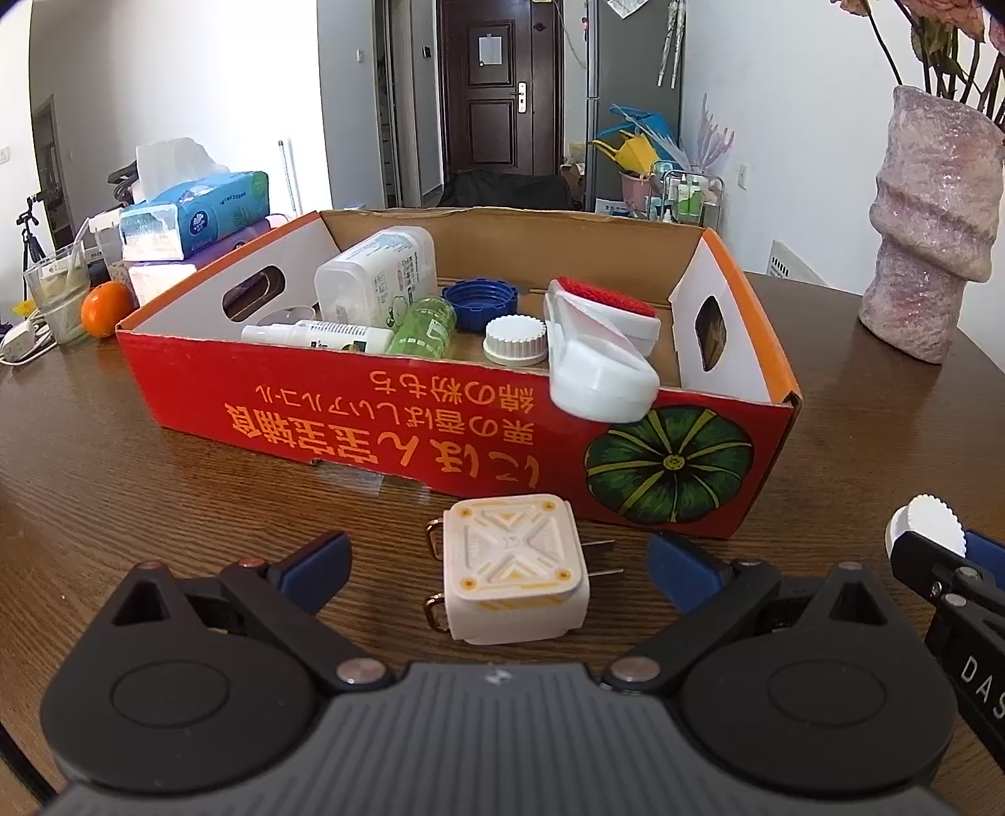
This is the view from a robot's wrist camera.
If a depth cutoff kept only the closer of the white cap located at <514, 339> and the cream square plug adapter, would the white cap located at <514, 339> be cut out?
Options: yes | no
yes
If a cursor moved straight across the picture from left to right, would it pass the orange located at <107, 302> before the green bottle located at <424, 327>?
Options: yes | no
yes
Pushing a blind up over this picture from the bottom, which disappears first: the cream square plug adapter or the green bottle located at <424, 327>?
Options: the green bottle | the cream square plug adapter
the cream square plug adapter
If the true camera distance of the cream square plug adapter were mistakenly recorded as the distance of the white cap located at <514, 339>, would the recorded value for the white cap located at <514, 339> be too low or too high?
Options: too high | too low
too low
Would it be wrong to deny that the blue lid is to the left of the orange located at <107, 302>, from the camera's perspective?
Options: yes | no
no
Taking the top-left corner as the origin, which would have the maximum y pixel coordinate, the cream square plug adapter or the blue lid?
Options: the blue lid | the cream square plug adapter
the cream square plug adapter
